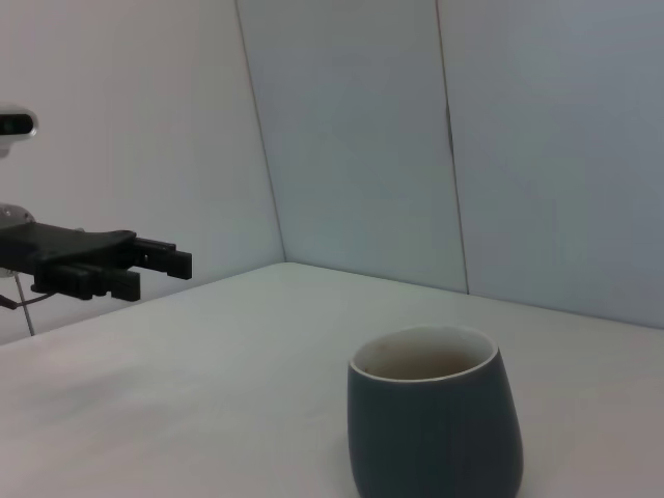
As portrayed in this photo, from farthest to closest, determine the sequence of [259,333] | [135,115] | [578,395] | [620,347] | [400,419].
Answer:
[135,115] → [259,333] → [620,347] → [578,395] → [400,419]

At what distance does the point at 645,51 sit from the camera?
487mm

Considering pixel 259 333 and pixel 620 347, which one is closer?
pixel 620 347

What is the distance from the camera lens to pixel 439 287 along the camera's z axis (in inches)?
29.29

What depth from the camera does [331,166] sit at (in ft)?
2.812

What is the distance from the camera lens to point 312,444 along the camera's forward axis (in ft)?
1.436

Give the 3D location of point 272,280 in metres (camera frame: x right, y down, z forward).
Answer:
(-0.097, 0.044, 0.911)

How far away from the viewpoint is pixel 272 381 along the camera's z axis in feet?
1.818

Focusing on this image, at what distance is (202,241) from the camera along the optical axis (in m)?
0.952

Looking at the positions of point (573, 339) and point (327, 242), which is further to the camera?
point (327, 242)

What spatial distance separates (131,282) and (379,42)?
41.0cm

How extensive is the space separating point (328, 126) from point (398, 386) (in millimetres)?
585

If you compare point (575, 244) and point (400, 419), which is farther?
point (575, 244)

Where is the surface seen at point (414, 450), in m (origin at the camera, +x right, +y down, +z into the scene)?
(0.036, 0.096, 0.303)

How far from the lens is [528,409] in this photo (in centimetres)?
44.3

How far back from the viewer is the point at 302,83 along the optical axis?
0.863 m

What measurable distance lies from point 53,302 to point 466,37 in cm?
61.5

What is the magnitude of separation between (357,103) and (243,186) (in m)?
0.280

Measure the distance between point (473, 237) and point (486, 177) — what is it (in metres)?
0.069

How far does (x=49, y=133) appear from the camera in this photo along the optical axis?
2.704 ft

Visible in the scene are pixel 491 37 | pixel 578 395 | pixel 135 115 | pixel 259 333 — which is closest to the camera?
pixel 578 395

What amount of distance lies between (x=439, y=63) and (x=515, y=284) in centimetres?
24.2

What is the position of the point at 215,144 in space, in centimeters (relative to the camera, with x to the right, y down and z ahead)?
(-18.7, -16.0, 95.2)
